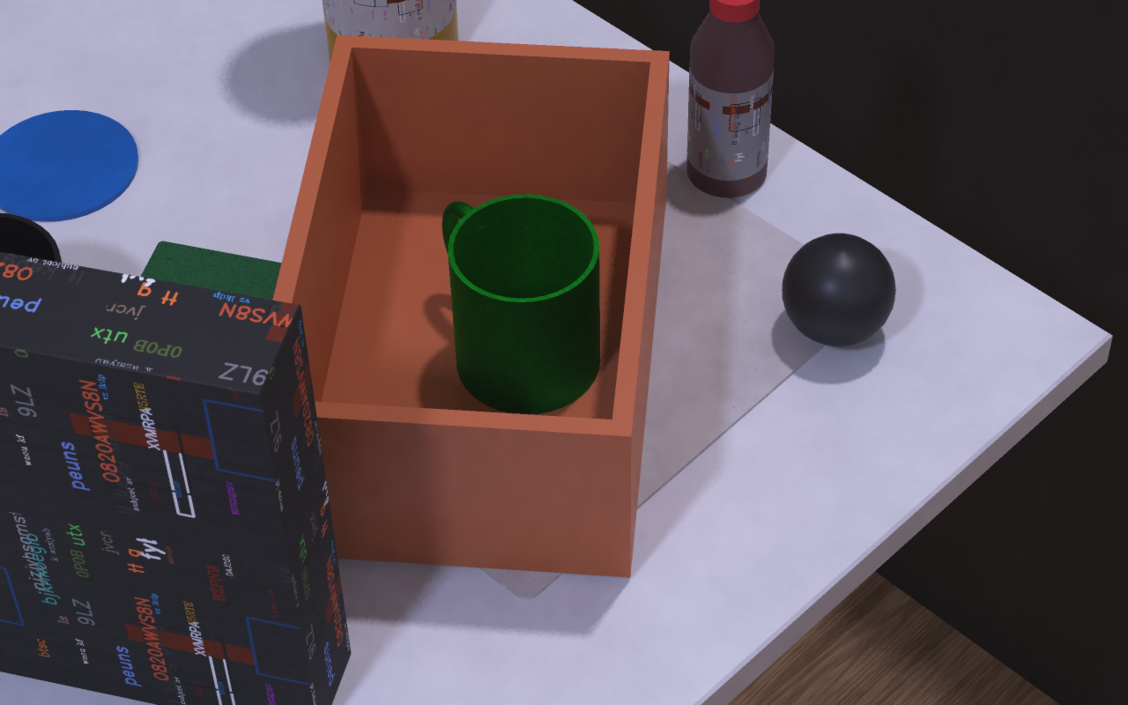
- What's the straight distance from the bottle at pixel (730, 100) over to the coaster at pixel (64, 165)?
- 1.4 feet.
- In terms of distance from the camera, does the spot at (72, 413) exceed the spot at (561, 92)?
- No.
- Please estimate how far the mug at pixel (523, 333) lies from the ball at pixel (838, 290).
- 0.6 feet.
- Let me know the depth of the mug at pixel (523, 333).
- 4.4 feet.
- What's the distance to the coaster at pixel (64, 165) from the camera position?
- 5.0 feet.
